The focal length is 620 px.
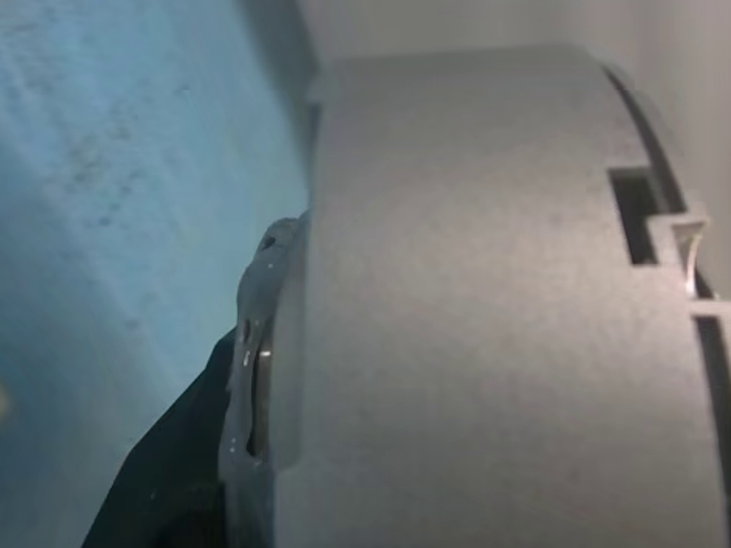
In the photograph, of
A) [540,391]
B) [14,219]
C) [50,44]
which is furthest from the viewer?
[50,44]

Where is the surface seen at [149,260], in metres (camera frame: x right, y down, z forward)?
(-0.071, -0.005, 0.202)

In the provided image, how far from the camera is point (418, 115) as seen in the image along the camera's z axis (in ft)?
0.224

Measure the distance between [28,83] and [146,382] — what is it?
0.290 feet

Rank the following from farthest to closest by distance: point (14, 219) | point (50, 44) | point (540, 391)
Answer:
point (50, 44) > point (14, 219) > point (540, 391)

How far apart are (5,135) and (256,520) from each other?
0.129 m

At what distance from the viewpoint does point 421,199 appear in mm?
63

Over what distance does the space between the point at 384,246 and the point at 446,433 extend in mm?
19

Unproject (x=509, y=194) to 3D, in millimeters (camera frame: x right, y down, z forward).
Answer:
(15, -8, 62)

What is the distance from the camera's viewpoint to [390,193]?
0.063m

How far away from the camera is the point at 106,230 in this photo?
18.2cm

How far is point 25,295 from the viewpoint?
0.464 ft

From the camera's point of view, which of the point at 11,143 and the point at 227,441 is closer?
the point at 227,441

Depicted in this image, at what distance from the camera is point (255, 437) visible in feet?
0.215

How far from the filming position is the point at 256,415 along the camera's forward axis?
66 mm

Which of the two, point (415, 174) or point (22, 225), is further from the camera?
point (22, 225)

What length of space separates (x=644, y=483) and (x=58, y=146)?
0.168 metres

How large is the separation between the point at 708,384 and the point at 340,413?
0.120ft

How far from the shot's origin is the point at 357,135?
6.7cm

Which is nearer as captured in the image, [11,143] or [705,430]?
[705,430]

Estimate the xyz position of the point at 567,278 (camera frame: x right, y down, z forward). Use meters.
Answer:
(0.020, 0.000, 0.060)

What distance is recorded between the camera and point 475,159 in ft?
0.211

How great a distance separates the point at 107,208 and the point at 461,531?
0.162 meters
